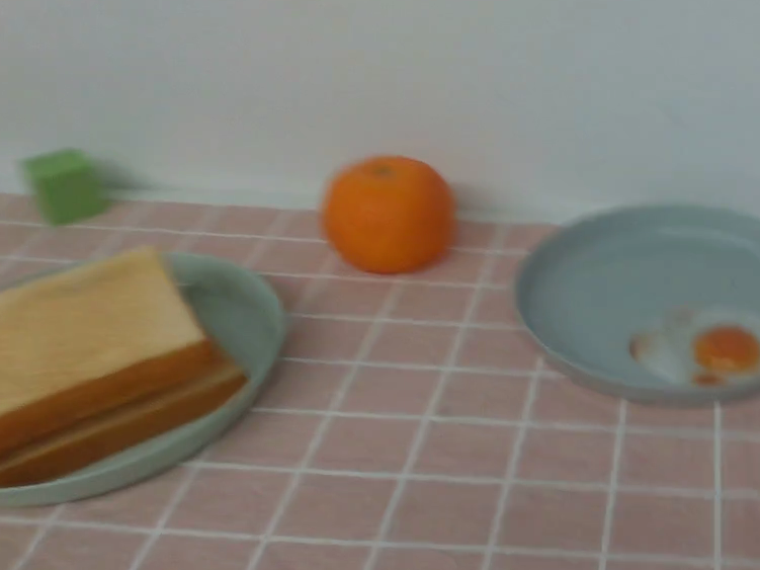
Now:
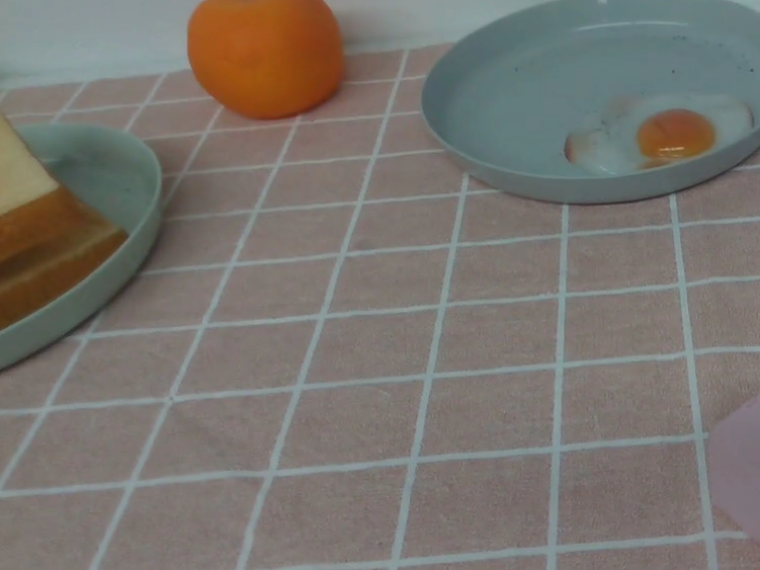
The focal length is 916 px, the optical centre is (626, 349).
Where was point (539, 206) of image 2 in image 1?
[601, 397]
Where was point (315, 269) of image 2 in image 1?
[402, 429]
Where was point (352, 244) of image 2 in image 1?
[437, 409]
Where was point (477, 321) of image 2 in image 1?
[537, 502]
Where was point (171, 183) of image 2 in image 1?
[286, 325]
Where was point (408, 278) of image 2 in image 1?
[481, 451]
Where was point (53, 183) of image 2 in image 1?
[199, 333]
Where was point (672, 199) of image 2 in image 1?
[717, 407]
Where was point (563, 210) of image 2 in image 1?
[621, 404]
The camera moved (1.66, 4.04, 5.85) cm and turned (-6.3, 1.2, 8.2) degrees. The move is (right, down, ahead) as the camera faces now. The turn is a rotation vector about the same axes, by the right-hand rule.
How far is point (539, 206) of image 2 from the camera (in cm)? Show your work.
In image 1: (601, 397)
Lens distortion: small
Corrected for the turn = (601, 397) rotated by (6.3, -1.2, -8.2) degrees = (582, 301)
Disparity in y = 301 - 206 = 95 px
Pixels from centre = 301 - 349 = -48 px
Depth = (focal length · move down - pixels from centre · move ahead) / disparity = (916 · 4.04 - (-48) · 5.85) / 95 = (3700.64 - (-280.8)) / 95 = 3981.44 / 95 = 41.9 cm
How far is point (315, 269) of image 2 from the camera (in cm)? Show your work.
In image 1: (402, 429)
Lens distortion: small
Corrected for the turn = (402, 429) rotated by (6.3, -1.2, -8.2) degrees = (389, 361)
Disparity in y = 361 - 269 = 92 px
Pixels from centre = 361 - 349 = 12 px
Depth = (focal length · move down - pixels from centre · move ahead) / disparity = (916 · 4.04 - 12 · 5.85) / 92 = (3700.64 - 70.2) / 92 = 3630.44 / 92 = 39.5 cm
